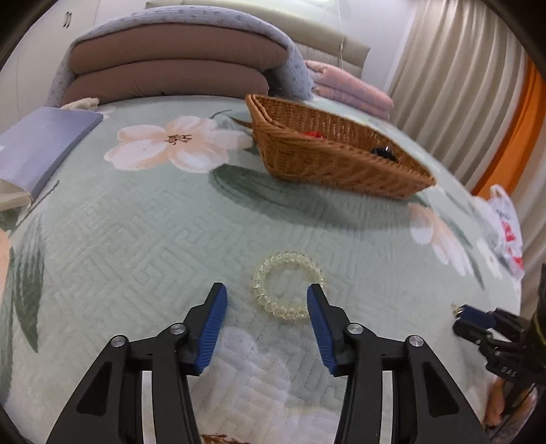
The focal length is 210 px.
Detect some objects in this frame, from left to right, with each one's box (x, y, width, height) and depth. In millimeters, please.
brown wicker basket: [245, 94, 190, 105]; 170 mm
clear bead bracelet: [252, 252, 73, 68]; 156 mm
pink folded blanket: [305, 60, 88, 51]; 933 mm
pink folded blanket: [313, 84, 77, 36]; 1019 mm
black object: [370, 147, 28, 16]; 273 mm

